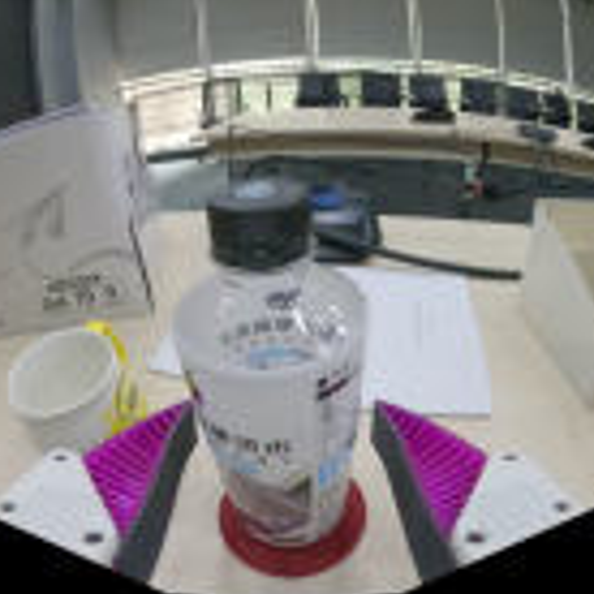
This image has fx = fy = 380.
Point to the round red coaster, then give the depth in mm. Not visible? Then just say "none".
column 290, row 561, 176 mm
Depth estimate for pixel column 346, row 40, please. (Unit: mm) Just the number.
3918
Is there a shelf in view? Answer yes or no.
No
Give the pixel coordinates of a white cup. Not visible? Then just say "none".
column 71, row 380
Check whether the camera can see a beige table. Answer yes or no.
Yes
